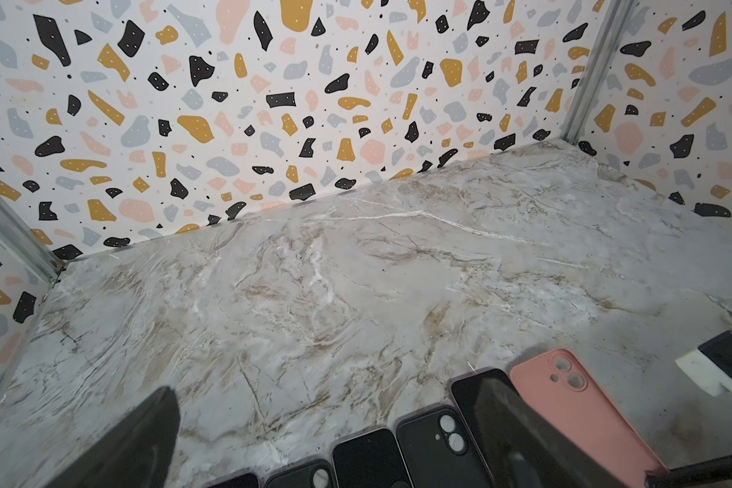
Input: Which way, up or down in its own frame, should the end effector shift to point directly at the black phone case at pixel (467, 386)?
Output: down
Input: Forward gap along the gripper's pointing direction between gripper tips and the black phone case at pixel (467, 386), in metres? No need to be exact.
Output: 0.18 metres
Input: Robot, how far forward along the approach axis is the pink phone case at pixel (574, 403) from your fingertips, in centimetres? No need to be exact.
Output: 16 centimetres
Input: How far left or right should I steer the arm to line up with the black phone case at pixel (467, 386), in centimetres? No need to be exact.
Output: right: 17 centimetres
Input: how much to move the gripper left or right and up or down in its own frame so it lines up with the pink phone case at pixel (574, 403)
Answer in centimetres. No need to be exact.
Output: right: 28 centimetres and down: 22 centimetres
